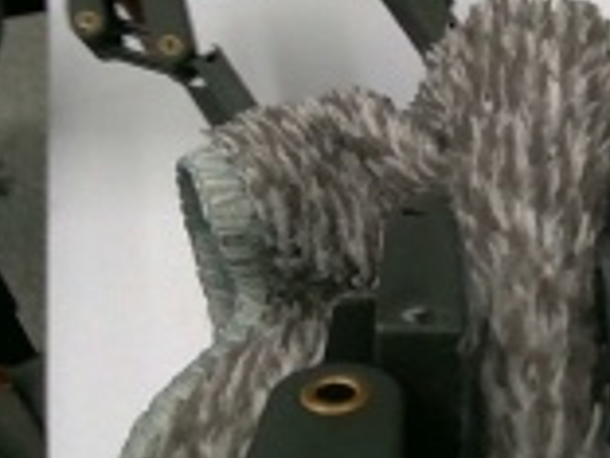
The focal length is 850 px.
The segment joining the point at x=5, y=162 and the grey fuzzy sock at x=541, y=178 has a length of 152.5 centimetres.
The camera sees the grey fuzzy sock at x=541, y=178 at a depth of 9.6 centimetres.
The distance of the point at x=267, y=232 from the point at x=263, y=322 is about 1.1 centimetres.
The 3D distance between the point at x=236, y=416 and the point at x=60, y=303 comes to 27.5 centimetres.
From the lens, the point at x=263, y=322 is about 10.8 centimetres away.
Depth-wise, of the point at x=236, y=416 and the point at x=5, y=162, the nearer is the point at x=236, y=416.
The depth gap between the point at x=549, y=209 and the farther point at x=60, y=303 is 26.2 centimetres.
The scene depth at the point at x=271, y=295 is 11.2 centimetres.
